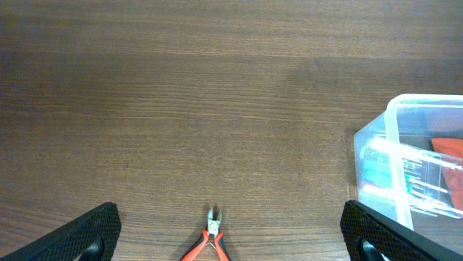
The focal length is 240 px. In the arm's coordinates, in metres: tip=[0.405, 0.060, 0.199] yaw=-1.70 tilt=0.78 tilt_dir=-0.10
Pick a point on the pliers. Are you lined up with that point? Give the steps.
Pliers: at (211, 230)
Where the gripper would land, going straight down: (235, 211)
Offset right in the image ~ -0.028 m
Offset up in the image ~ -0.023 m
Image right, in the arm's axes = (cos(yaw), sin(yaw)) = (cos(-1.70), sin(-1.70)) = (-0.129, -0.992)
Image up, in the arm's axes = (-sin(yaw), cos(yaw)) = (0.992, -0.129)
Move = offset right * image right + offset up * image up = -0.028 * (-0.129, -0.992) + (-0.023) * (0.992, -0.129) = (-0.019, 0.031) m
Target = tip + move = (0.405, 0.060) + (-0.019, 0.031) = (0.386, 0.091) m
Length of the move = sqrt((-0.019)**2 + 0.031**2) = 0.036 m
Lined up (within 0.02 m)? 0.036 >= 0.02, so no
